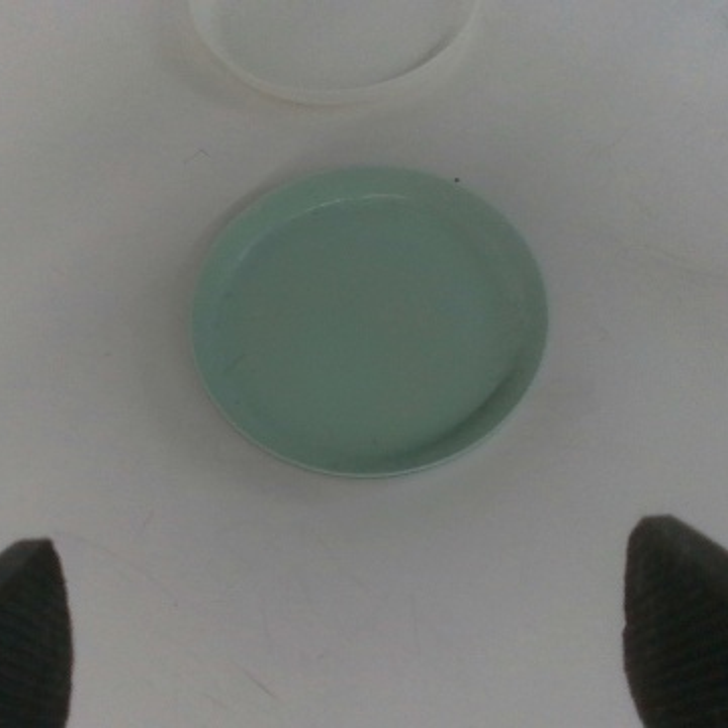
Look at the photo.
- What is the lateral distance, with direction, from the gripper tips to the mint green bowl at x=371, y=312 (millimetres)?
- right: 23 mm
